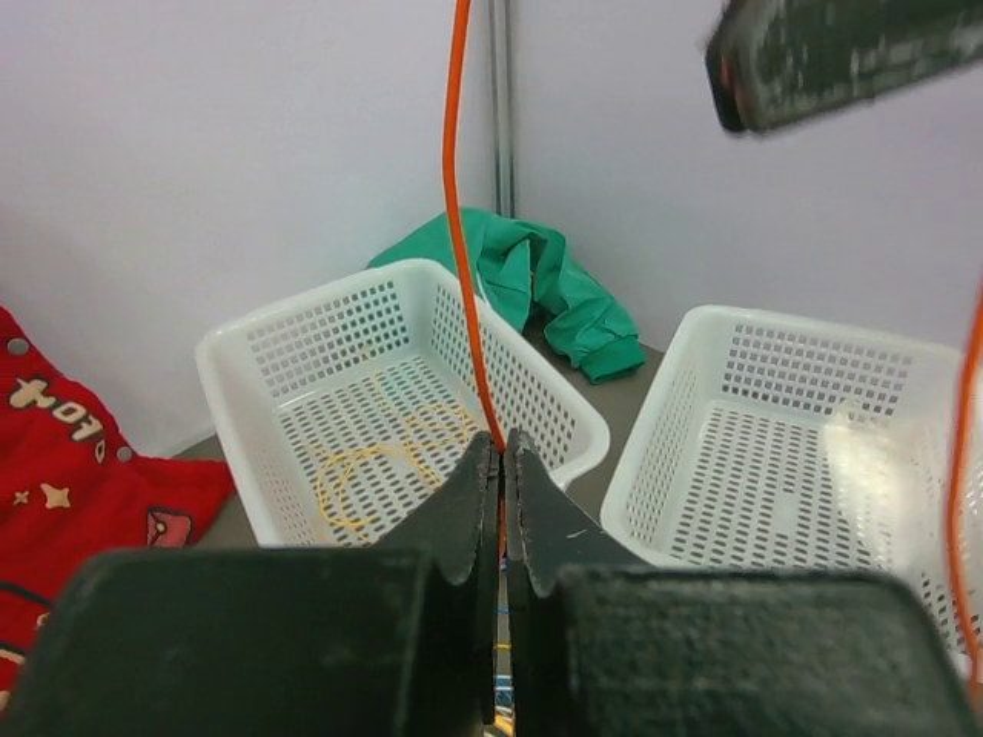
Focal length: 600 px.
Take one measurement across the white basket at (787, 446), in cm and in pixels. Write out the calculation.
True size ≈ 26.6 cm
Opposite edges: (640, 411), (943, 496)
Apparent size = √((943 - 640)² + (496 - 411)²) = 315 px
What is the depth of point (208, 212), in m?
0.619
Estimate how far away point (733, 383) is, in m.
0.654
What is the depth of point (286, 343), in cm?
63.4
